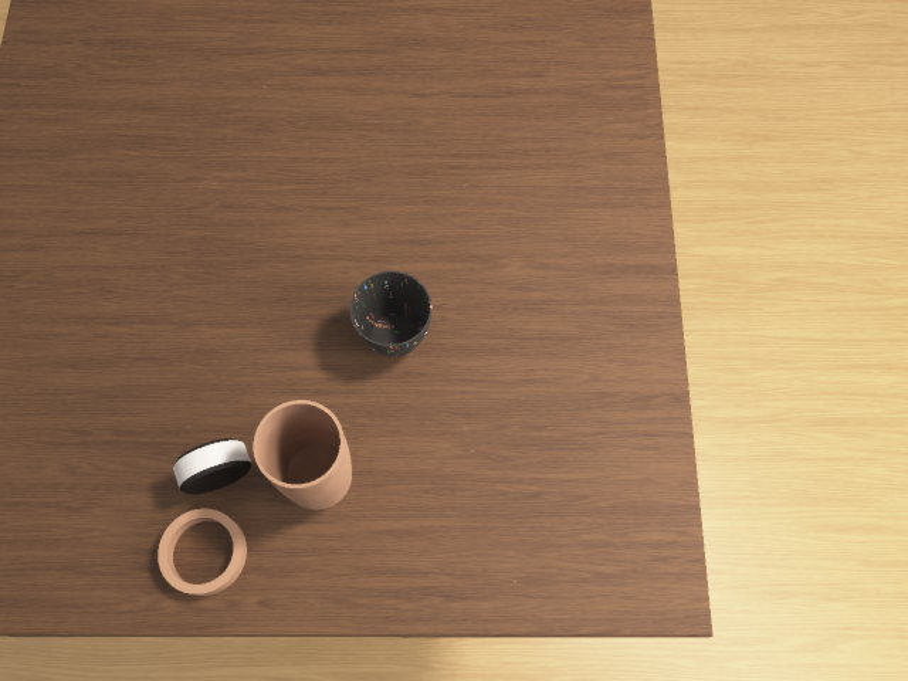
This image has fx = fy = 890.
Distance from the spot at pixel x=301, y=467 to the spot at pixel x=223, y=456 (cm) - 11 centimetres
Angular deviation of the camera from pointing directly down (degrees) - 21 deg
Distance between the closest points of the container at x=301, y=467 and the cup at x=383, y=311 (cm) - 11 centimetres
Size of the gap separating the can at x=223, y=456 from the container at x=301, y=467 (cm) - 3 centimetres
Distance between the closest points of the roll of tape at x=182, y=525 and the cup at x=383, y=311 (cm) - 26 centimetres
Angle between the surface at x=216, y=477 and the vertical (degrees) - 1 deg
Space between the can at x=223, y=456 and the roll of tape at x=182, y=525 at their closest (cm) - 2 centimetres
